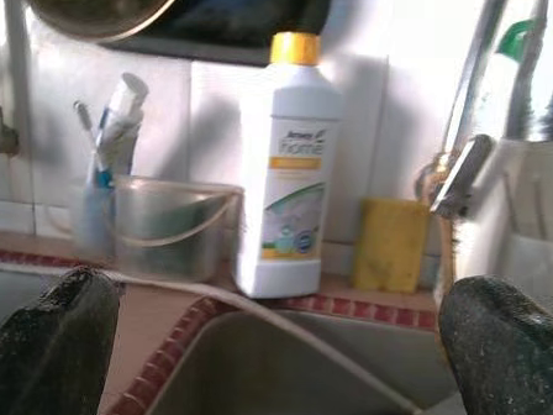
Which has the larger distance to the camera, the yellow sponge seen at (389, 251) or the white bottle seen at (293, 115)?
yellow sponge
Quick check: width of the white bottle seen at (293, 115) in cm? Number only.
7.7
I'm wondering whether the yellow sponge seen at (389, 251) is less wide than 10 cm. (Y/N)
Y
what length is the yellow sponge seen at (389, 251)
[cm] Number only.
8.8
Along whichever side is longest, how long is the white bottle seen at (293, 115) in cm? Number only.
22.3
